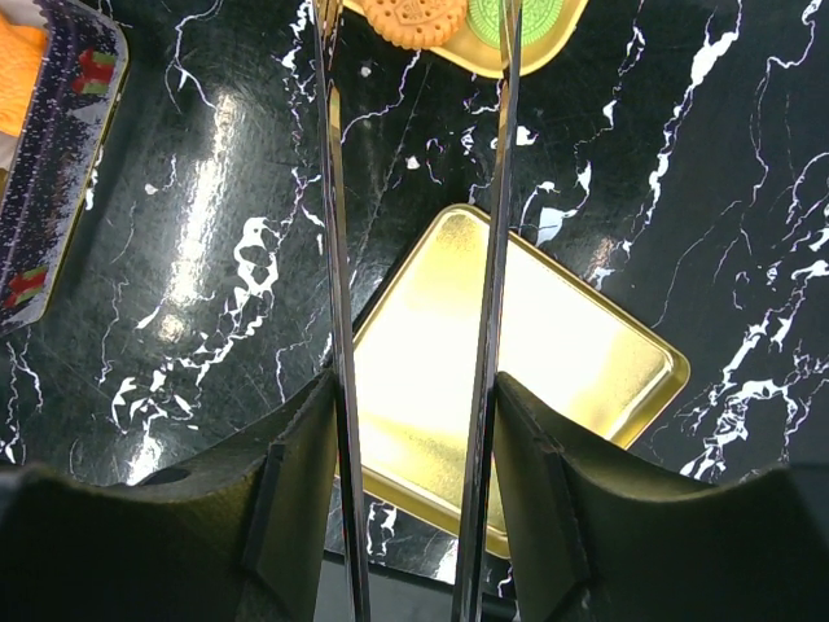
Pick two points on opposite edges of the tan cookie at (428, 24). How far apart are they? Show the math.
Actual span ~ 4.0 cm
Edge pixels: (371, 24), (461, 24)
Span in the image = 461 - 371 = 90 px
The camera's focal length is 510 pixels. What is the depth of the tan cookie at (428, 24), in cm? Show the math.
Distance = focal length * actual span / span in the image = 510 * 4.0 / 90 = 22.7 cm
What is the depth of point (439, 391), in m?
0.30
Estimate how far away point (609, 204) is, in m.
0.27
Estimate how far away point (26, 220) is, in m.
0.23
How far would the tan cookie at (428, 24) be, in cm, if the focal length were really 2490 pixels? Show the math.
Distance = focal length * actual span / span in the image = 2490 * 4.0 / 90 = 110.7 cm
